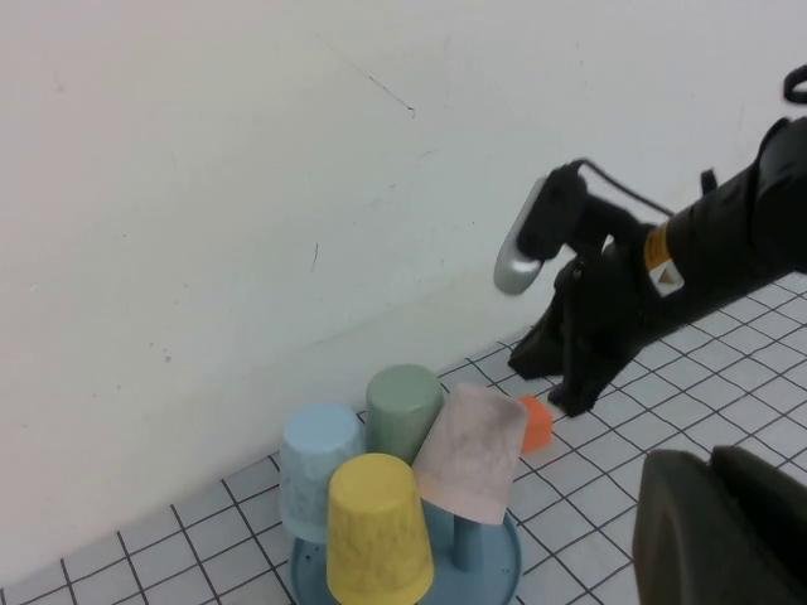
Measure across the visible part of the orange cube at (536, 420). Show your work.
Actual size: about 5.1 cm
Endpoints: (535, 397), (538, 447)
Size in pixels = sqrt((538 - 535)^2 + (447 - 397)^2) = 50 px
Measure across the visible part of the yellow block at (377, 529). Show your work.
Actual size: about 6.8 cm
Endpoints: (328, 529), (426, 529)
Size in pixels = 426 - 328 = 98 px
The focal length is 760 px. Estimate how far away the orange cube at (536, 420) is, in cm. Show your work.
Distance = focal length * actual size / size in pixels = 760 * 5.1 / 50 = 77.5 cm
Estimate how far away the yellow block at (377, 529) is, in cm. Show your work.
Distance = focal length * actual size / size in pixels = 760 * 6.8 / 98 = 52.7 cm
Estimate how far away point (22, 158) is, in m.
0.519
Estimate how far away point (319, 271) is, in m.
0.710
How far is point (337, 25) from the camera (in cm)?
60.5
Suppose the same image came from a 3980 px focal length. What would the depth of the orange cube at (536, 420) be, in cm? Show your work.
Distance = focal length * actual size / size in pixels = 3980 * 5.1 / 50 = 406.0 cm
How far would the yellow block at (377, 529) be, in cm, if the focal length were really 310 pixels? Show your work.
Distance = focal length * actual size / size in pixels = 310 * 6.8 / 98 = 21.5 cm
